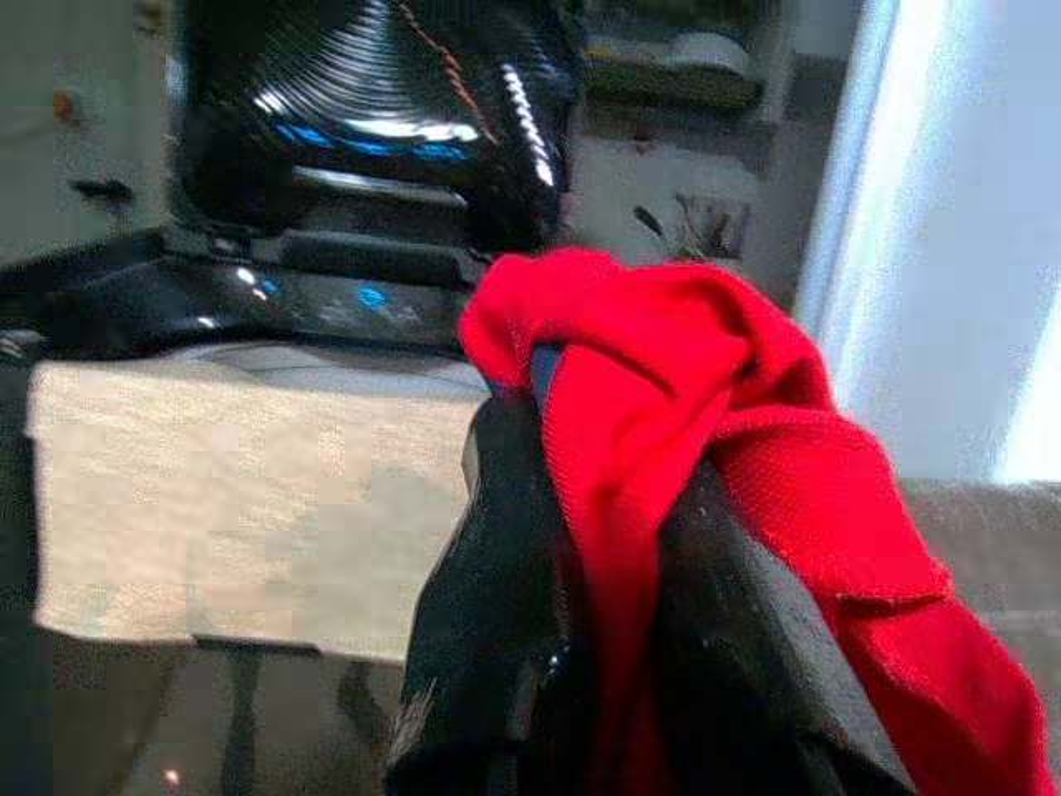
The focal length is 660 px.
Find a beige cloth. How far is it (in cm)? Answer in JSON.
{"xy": [219, 504], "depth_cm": 45.0}
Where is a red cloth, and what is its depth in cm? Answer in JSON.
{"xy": [683, 365], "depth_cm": 7.5}
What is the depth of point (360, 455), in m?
0.445
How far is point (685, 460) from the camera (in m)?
0.073
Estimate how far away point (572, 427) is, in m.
0.070
